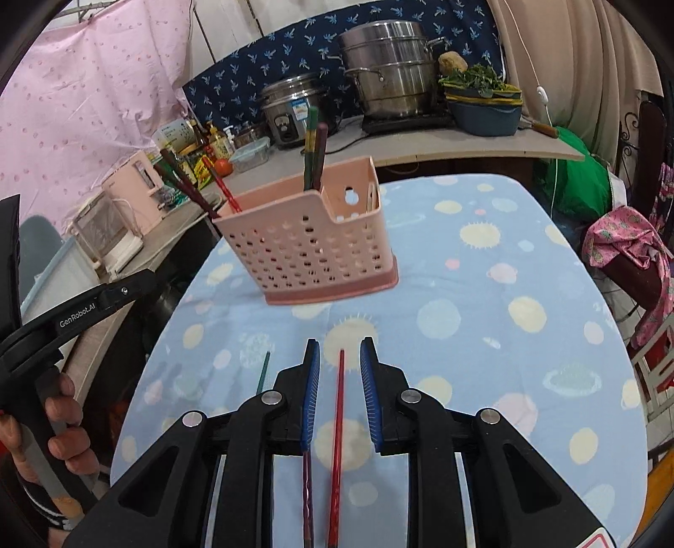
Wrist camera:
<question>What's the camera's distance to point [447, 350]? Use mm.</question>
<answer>234</answer>
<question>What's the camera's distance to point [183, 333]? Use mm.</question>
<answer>373</answer>
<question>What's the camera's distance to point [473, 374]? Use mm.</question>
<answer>207</answer>
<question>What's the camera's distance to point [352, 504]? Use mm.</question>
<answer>159</answer>
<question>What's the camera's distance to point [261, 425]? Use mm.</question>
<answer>64</answer>
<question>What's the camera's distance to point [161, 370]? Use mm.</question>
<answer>328</answer>
